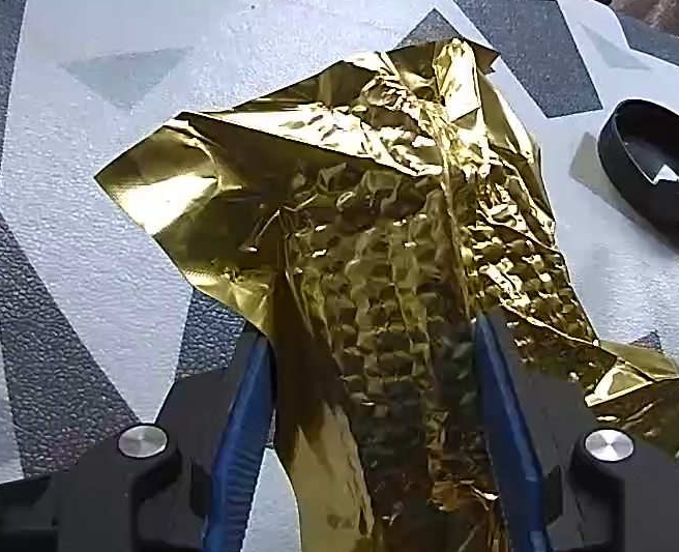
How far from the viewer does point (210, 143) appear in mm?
115

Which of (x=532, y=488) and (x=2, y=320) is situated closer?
(x=532, y=488)

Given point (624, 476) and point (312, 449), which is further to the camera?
point (312, 449)

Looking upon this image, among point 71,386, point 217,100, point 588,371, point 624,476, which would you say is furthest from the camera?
point 217,100

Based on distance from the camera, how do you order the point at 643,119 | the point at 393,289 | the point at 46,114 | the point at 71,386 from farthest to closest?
the point at 643,119 > the point at 46,114 > the point at 71,386 > the point at 393,289

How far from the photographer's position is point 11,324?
18.6 centimetres

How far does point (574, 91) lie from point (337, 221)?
1.018 feet

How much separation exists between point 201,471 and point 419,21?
336 millimetres

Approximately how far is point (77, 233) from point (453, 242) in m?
0.15

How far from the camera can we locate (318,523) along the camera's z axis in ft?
0.40

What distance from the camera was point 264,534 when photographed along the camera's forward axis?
6.98 inches

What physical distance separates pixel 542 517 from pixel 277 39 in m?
0.28

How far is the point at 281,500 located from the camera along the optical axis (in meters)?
0.18

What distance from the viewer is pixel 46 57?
0.25 metres

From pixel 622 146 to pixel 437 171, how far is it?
24.1 cm

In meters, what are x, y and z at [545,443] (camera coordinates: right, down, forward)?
(0.028, 0.024, 0.083)

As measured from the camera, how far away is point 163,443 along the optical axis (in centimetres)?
8.1

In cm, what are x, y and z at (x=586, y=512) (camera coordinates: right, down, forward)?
(3.0, 3.1, 7.2)

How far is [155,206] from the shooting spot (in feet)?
0.37

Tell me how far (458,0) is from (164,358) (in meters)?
0.31

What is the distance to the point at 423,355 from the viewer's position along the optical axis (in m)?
0.11

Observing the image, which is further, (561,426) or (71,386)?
(71,386)

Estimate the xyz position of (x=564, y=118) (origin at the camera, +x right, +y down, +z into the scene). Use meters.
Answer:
(0.131, -0.088, 0.345)
